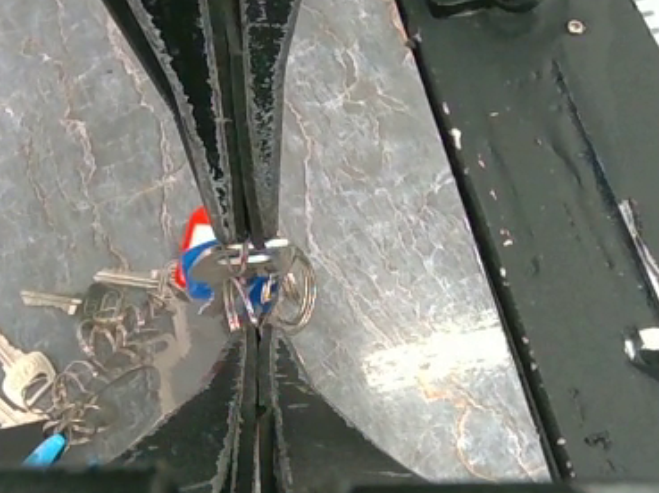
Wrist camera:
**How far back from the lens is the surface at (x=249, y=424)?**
Somewhere near 9.5 centimetres.

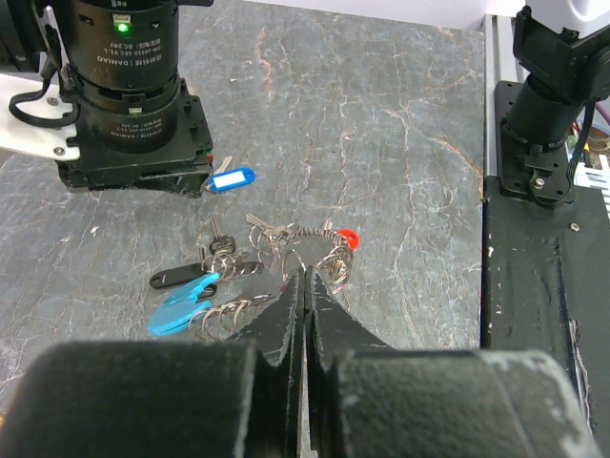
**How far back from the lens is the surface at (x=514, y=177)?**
Somewhere near 37.6 centimetres.

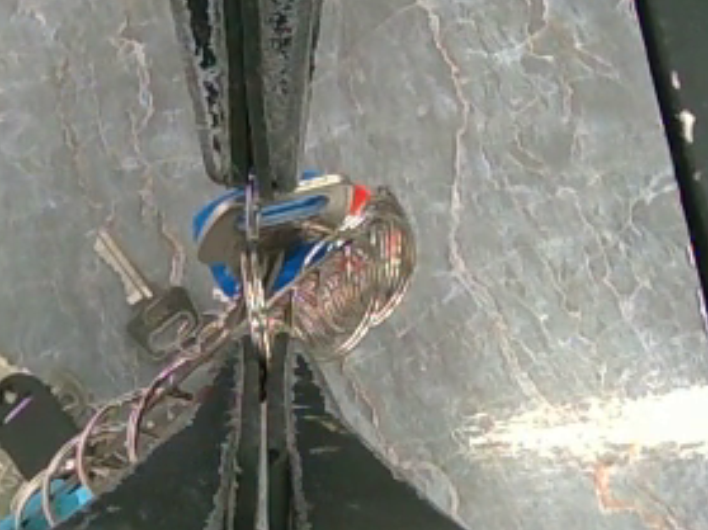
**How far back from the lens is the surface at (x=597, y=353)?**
Somewhere near 30.9 centimetres.

